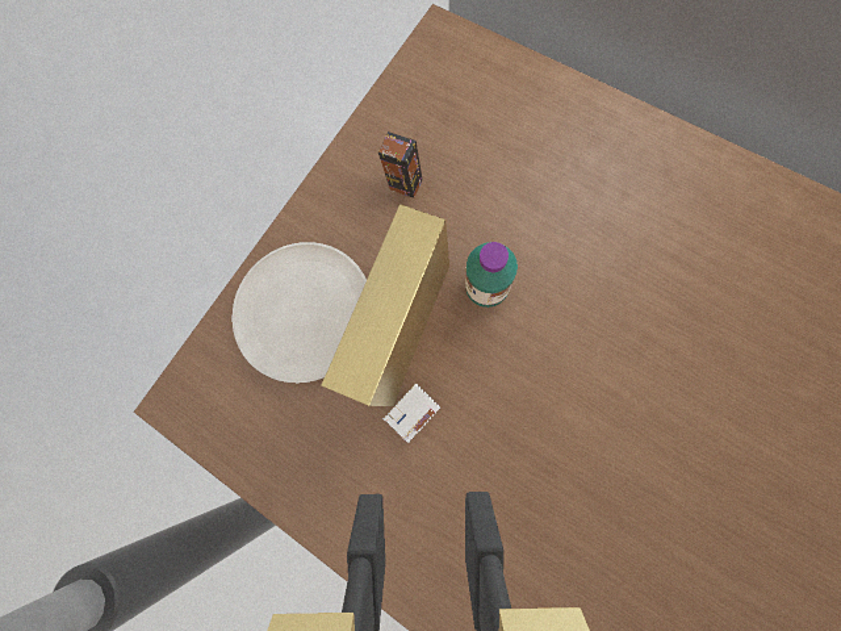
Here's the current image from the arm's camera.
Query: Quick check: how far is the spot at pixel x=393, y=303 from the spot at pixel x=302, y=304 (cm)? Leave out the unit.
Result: 21.2
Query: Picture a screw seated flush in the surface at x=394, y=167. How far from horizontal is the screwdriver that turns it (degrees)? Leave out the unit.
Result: 0
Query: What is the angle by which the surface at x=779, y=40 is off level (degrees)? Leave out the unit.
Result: 90
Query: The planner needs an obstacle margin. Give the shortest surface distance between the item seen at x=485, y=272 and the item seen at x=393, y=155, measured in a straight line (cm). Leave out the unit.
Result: 13.3
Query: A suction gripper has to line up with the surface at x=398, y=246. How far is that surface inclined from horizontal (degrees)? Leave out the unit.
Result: 0
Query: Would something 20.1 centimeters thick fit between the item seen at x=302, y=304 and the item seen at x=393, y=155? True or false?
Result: false
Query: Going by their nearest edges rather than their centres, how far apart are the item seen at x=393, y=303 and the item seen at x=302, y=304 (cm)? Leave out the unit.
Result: 1.3
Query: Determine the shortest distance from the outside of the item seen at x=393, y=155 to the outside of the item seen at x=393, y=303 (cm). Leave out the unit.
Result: 8.2
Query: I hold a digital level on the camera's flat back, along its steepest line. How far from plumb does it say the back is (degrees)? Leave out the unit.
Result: 77
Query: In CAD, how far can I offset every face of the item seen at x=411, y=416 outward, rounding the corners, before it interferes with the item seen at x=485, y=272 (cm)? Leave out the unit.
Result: 13.0
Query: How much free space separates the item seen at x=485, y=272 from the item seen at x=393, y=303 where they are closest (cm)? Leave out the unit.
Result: 2.7
